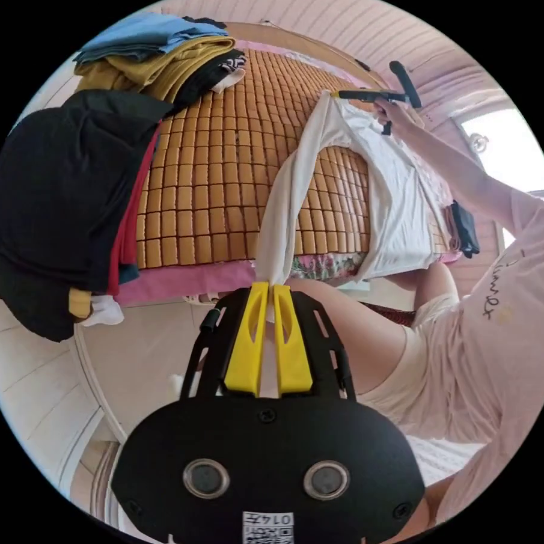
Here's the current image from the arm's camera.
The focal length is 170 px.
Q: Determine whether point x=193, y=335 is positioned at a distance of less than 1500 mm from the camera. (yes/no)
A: yes
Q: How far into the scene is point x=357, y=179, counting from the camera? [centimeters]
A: 34.0 cm or so.
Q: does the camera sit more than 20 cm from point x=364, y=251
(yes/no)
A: yes
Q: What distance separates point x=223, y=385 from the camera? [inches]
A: Point x=223, y=385 sits about 2.3 in away.
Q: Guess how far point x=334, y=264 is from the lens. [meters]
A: I'd estimate 0.319 m.
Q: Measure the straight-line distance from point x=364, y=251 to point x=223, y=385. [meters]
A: Roughly 0.359 m.
